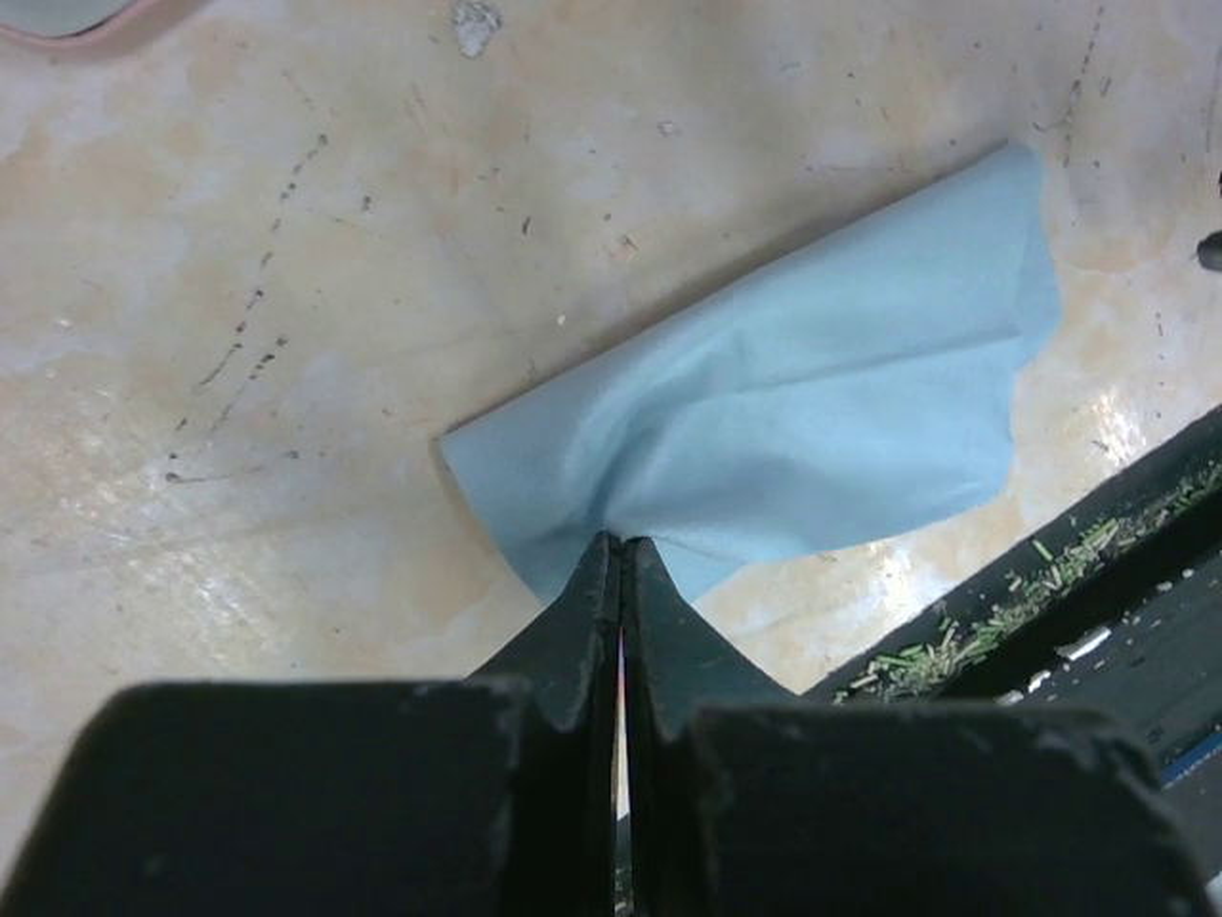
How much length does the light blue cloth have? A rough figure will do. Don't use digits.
One hundred forty millimetres.
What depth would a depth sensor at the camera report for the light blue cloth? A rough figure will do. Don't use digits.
One hundred sixty-five millimetres.
